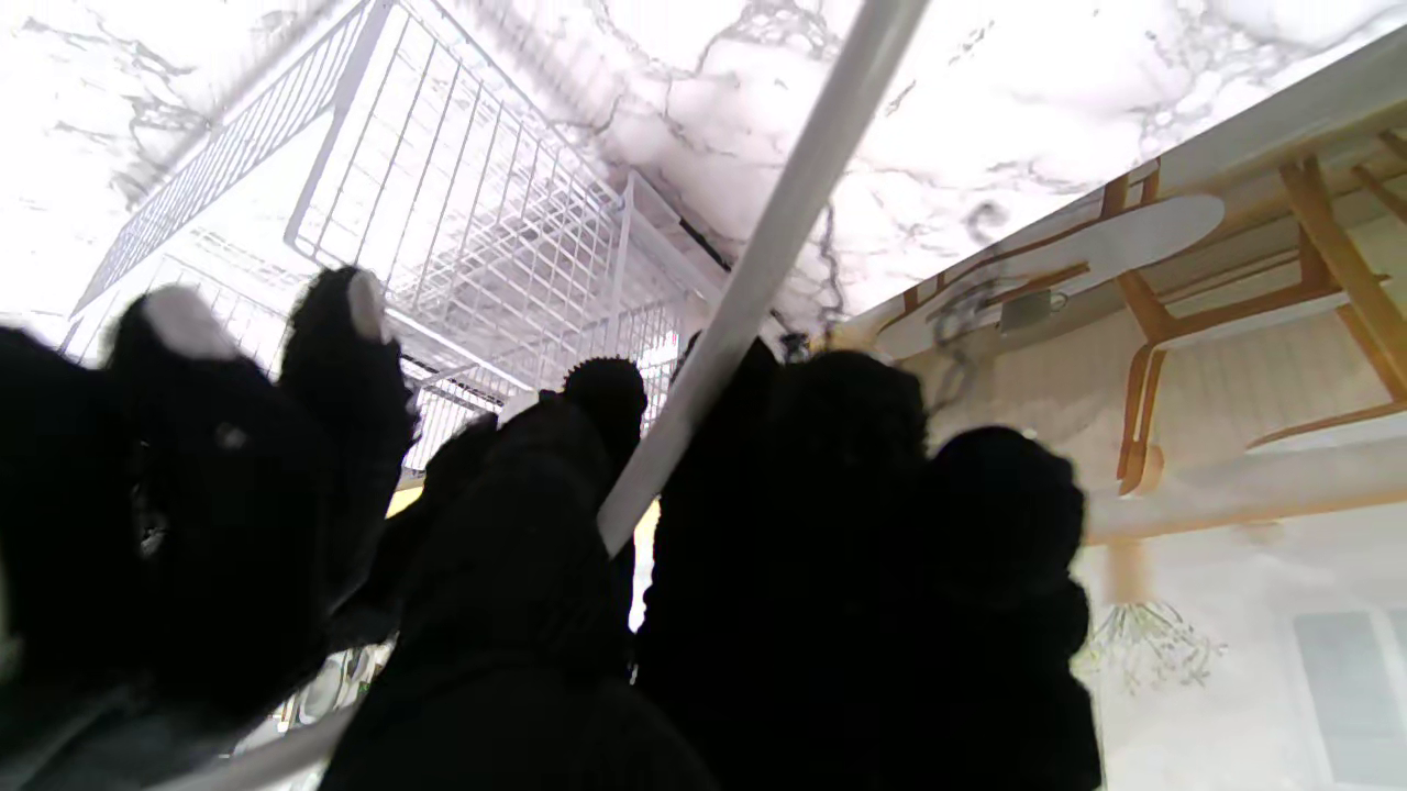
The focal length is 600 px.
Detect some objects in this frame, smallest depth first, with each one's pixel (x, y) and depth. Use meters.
1. wooden chair: [1333, 275]; 0.462 m
2. white wire basket: [488, 380]; 0.631 m
3. metal chain: [955, 320]; 0.782 m

